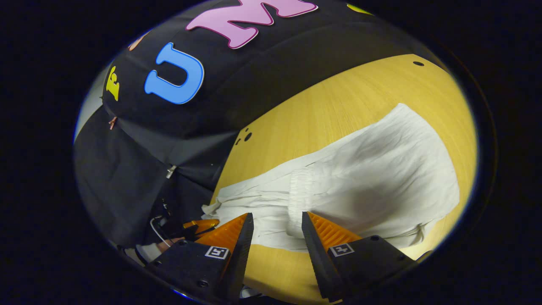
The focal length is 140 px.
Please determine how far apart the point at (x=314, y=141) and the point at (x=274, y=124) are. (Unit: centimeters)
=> Around 23.1 centimeters
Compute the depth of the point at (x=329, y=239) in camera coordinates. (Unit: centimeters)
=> Around 8.1 centimeters
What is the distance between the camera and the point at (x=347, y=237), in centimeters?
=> Around 7.8 centimeters
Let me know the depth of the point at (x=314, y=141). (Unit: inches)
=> Around 13.0 inches
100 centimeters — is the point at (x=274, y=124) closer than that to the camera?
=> Yes
